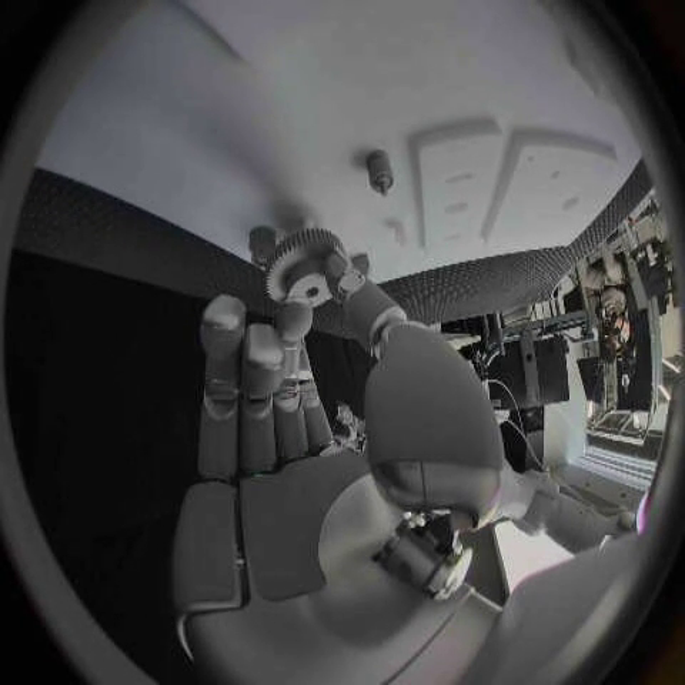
is there an upright peg here
Return a boolean.

true

Distance of the spot at pixel x=373, y=147 from the lens? Answer in a sentence.

The depth of the spot at pixel x=373, y=147 is 8.2cm.

Checking: how far is the spot at pixel x=321, y=153 from my camera right now? Answer in a sentence.

The distance between the lens and the spot at pixel x=321, y=153 is 8.5cm.

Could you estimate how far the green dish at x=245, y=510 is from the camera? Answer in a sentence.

No green dish in view, so I can't say.

